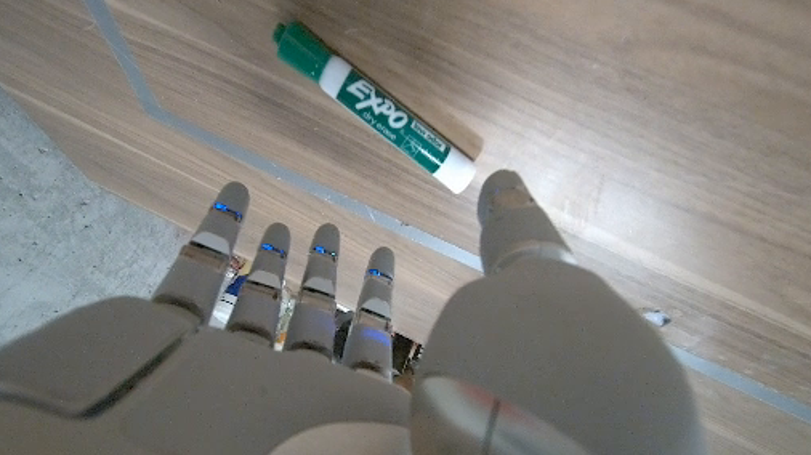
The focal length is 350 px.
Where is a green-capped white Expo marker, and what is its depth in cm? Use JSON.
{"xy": [303, 52], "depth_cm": 17.3}
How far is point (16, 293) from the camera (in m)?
0.50
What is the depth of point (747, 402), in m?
0.29
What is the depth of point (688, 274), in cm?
20.6
